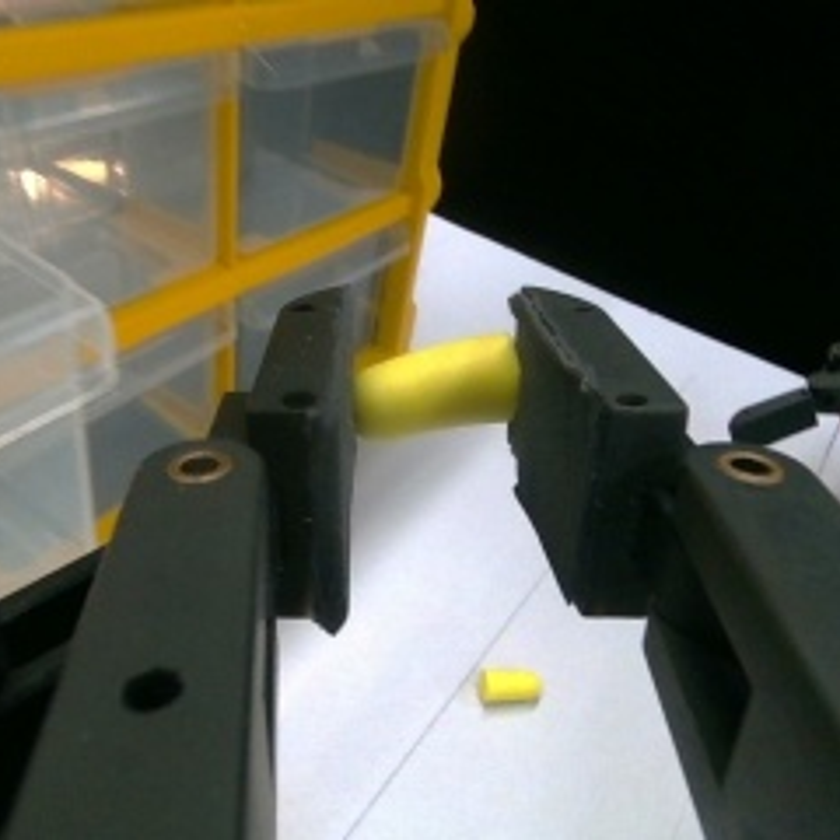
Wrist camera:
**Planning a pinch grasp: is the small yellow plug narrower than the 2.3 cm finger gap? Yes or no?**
Yes

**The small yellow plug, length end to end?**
~2.2 cm

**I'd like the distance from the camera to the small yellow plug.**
~9.9 cm

